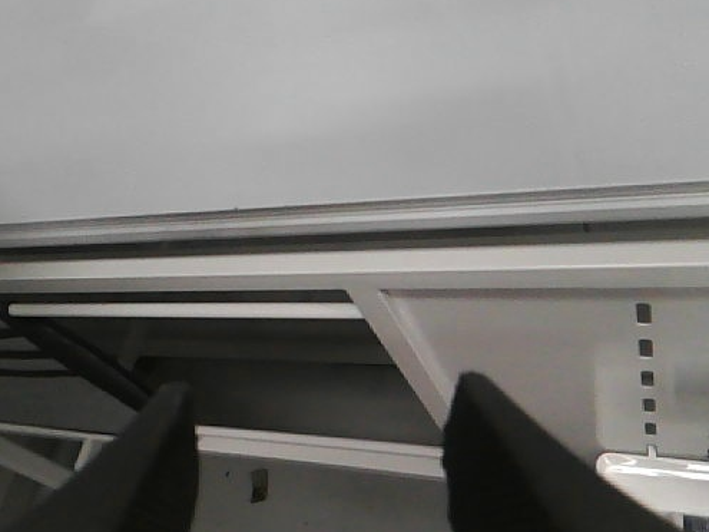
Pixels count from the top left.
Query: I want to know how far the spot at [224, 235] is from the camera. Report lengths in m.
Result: Somewhere near 0.361 m.
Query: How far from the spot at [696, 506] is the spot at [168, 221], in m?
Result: Just about 0.451 m.
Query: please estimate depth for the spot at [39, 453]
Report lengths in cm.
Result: Roughly 117.1 cm.
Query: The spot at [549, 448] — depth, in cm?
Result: Roughly 9.0 cm.
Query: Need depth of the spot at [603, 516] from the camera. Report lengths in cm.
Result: Its depth is about 7.5 cm.
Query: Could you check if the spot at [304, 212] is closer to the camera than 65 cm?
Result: yep
